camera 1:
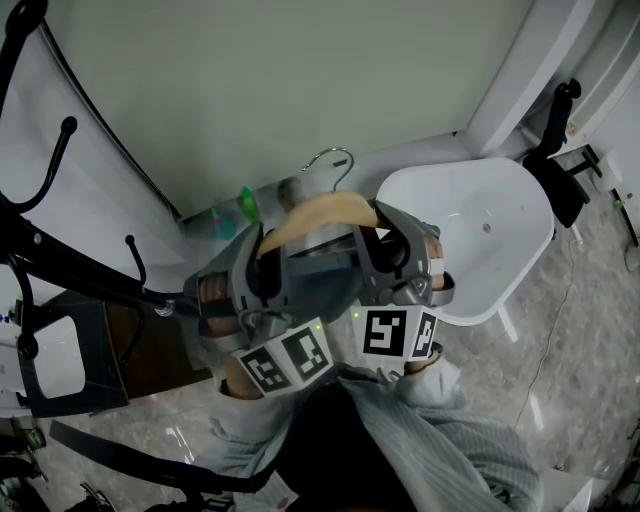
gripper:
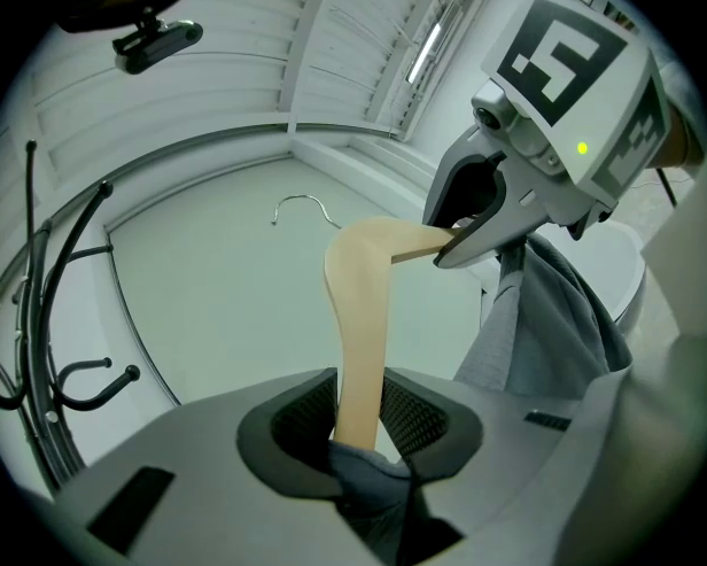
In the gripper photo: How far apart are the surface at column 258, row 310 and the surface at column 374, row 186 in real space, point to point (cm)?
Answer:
approximately 117.1 cm
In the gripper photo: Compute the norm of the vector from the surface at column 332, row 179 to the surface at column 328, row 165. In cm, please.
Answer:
approximately 13.4 cm
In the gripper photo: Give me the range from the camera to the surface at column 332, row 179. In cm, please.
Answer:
approximately 130.2 cm
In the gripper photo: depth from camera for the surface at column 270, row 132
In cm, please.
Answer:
approximately 115.4 cm
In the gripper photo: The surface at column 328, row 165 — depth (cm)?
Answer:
approximately 128.6 cm
